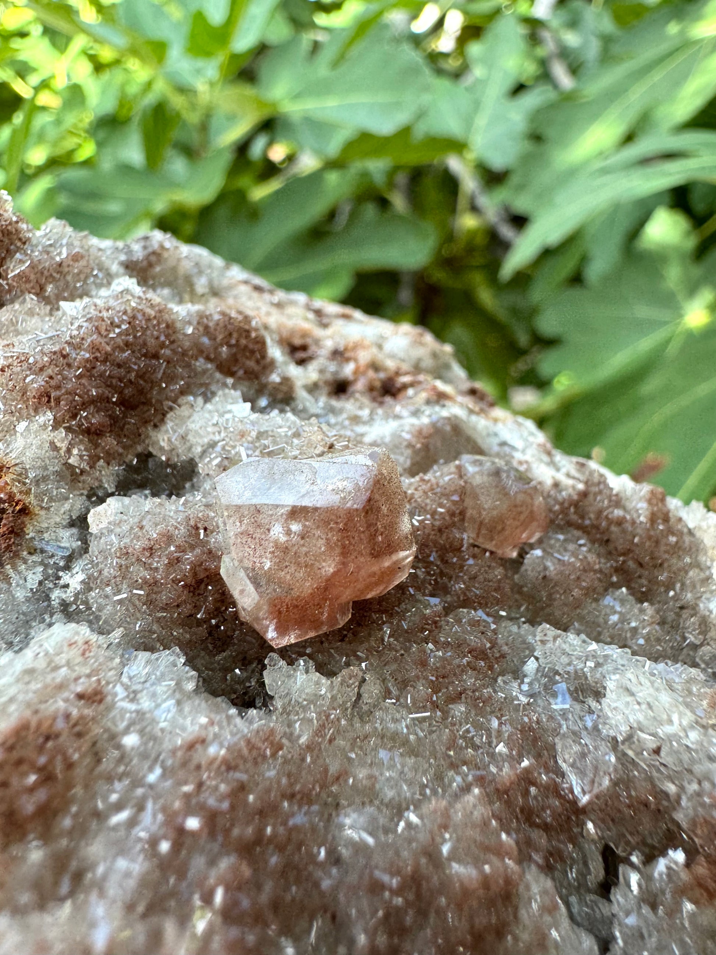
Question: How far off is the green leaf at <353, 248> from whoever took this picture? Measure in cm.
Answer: 52.2

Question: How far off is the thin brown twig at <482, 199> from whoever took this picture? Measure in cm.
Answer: 60.3

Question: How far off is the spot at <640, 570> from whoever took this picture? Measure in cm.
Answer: 26.7

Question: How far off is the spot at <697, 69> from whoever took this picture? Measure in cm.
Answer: 47.3

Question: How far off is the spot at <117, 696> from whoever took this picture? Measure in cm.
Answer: 21.8

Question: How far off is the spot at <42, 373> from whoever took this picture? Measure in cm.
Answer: 24.9

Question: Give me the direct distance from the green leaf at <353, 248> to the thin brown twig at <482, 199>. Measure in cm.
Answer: 11.8

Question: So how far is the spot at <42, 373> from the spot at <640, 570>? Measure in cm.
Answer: 15.5

